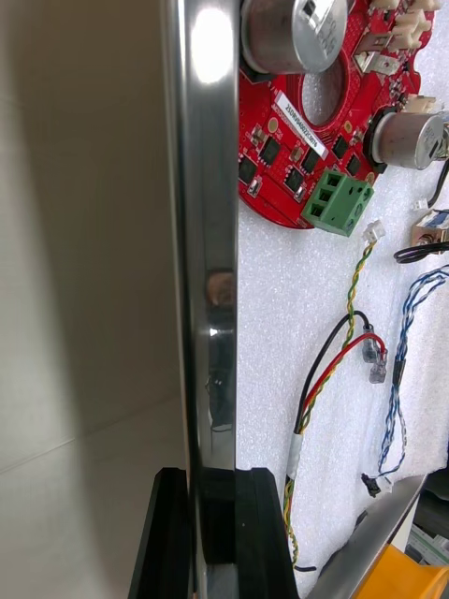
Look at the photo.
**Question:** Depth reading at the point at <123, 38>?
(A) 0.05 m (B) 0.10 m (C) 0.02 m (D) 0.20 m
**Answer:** B

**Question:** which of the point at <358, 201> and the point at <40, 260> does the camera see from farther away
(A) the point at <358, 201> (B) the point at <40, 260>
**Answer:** A

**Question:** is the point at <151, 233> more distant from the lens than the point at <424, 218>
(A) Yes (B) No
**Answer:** B

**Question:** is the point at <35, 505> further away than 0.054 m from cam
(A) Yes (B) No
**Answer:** A

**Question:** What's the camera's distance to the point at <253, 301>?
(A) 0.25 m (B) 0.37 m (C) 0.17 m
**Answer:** C

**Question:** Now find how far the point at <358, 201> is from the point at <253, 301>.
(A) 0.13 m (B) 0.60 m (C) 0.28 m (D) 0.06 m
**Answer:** D

